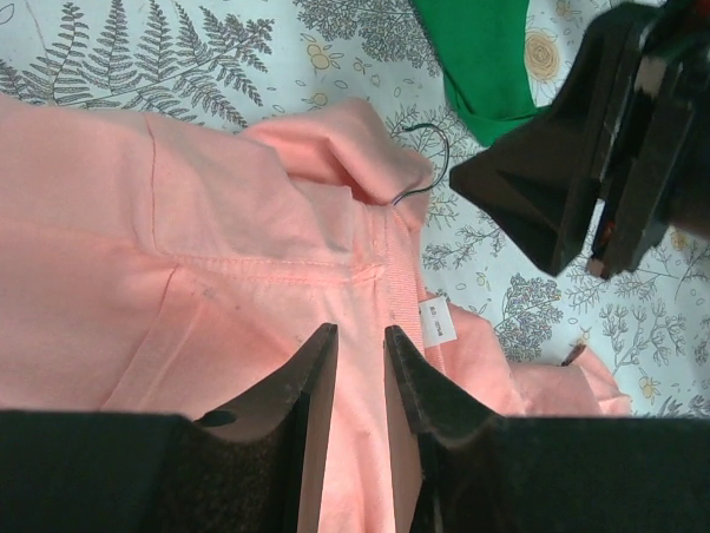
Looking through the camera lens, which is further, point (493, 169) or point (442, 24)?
point (442, 24)

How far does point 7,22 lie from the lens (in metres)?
0.224

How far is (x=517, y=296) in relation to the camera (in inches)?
12.40

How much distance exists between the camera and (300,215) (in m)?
0.208

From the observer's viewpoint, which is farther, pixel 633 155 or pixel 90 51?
pixel 90 51

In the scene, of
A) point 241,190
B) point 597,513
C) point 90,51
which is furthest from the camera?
point 90,51

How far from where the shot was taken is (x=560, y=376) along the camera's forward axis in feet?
0.943

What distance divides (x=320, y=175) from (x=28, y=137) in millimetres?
132

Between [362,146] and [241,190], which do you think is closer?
[241,190]

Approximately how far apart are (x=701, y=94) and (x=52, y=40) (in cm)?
27.5

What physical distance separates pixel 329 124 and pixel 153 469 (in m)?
0.225

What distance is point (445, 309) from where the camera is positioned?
0.246 m

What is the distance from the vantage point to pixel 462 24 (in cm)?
30.4

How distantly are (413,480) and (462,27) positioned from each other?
31.4 centimetres

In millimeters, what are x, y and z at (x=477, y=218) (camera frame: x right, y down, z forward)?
(83, -32, 310)

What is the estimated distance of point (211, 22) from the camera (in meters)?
0.260

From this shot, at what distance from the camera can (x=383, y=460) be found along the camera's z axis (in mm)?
217

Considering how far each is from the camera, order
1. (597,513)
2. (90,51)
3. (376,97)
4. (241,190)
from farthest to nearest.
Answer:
(376,97), (90,51), (241,190), (597,513)

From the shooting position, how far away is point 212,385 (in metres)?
0.211

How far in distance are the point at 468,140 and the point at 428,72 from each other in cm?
5.3

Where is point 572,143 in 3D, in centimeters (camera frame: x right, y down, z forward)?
(8.1, -4.6, 16.9)

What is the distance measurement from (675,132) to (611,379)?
0.255 metres

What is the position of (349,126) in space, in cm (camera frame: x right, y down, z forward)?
(-0.3, -7.4, 24.3)
